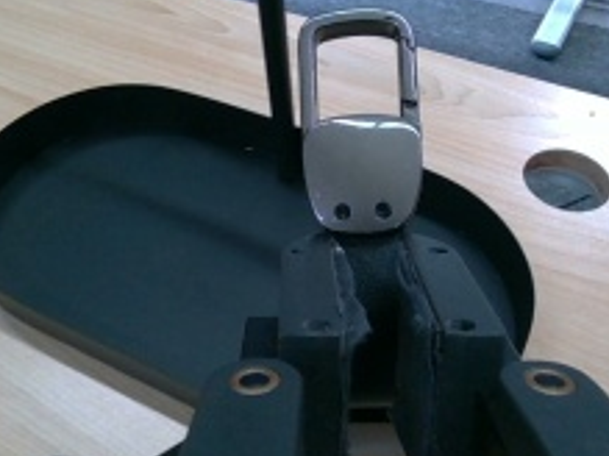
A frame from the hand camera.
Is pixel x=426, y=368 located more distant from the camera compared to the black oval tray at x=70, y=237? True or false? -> False.
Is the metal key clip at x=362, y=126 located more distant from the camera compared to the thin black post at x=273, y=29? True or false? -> False.
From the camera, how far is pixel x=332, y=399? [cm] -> Depth: 7.8cm.
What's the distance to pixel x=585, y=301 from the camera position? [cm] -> 29.5cm or so.
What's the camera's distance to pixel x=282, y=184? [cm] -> 34.7cm from the camera.
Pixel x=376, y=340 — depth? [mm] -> It's roughly 96mm from the lens.
